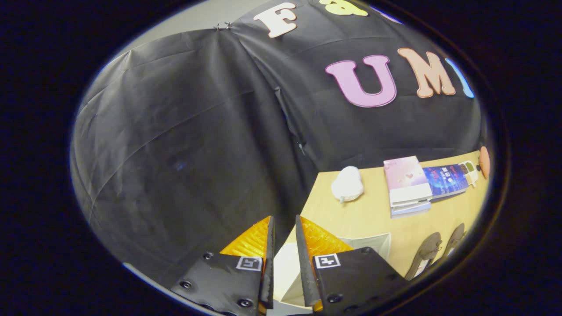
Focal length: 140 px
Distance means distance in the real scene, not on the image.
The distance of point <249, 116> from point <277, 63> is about 16 inches.
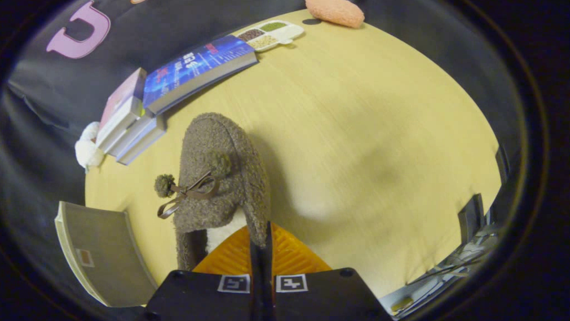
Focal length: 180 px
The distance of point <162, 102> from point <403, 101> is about 19 inches.
